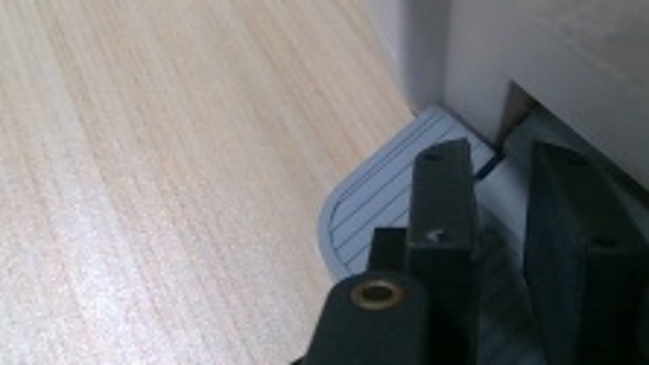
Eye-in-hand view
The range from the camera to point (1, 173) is 138 millimeters.
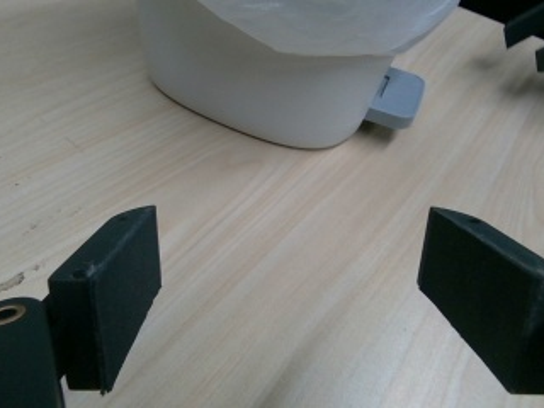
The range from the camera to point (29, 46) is 288 millimeters.
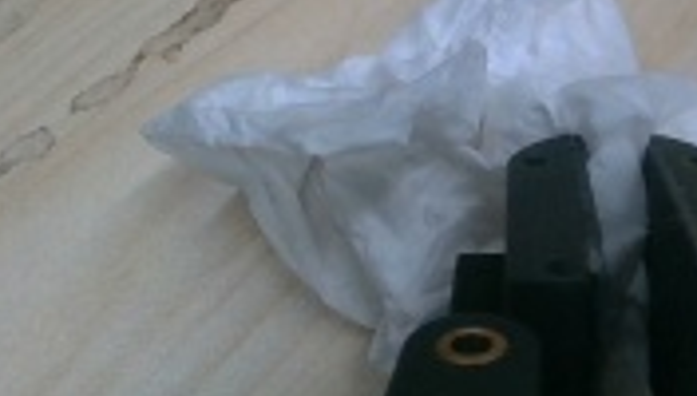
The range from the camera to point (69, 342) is 121 millimeters.
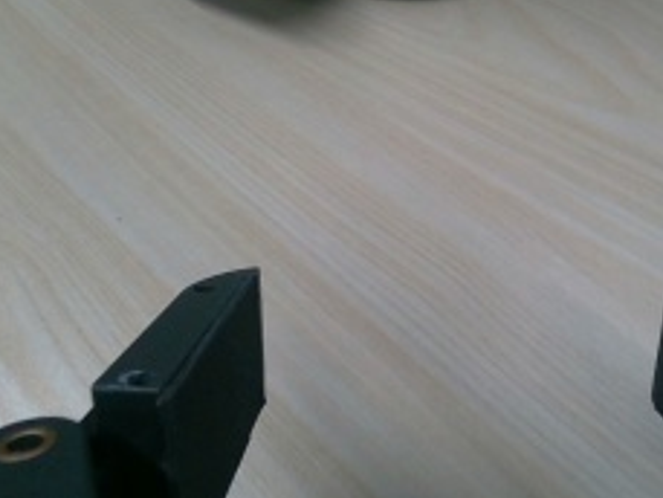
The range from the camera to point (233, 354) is 85 millimeters.
